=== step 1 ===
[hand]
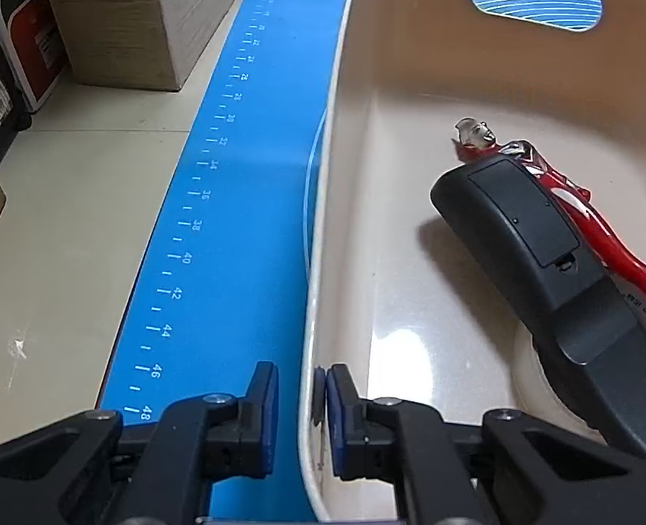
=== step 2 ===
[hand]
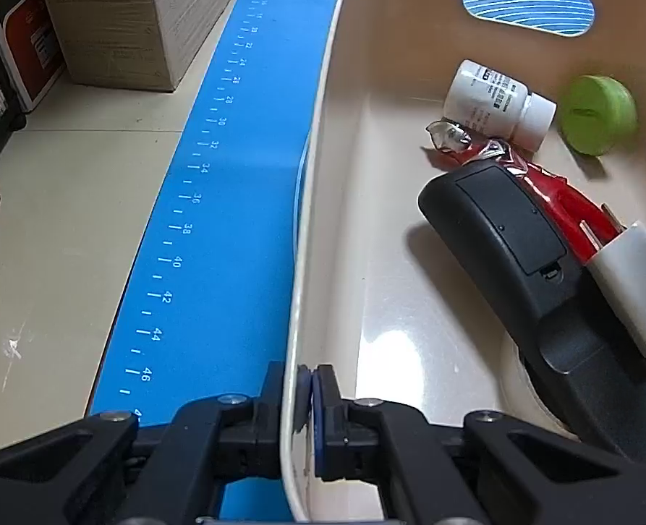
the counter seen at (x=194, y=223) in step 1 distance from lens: 0.26 m
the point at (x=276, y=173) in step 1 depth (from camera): 0.28 m
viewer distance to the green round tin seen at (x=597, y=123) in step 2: 0.28 m
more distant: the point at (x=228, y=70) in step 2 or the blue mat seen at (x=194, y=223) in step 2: The point at (x=228, y=70) in step 2
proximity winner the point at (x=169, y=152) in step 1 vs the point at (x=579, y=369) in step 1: The point at (x=579, y=369) in step 1
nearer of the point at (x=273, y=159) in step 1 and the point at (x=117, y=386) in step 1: The point at (x=117, y=386) in step 1
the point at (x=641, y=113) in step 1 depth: 0.29 m
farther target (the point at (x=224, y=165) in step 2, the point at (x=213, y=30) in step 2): The point at (x=213, y=30) in step 2
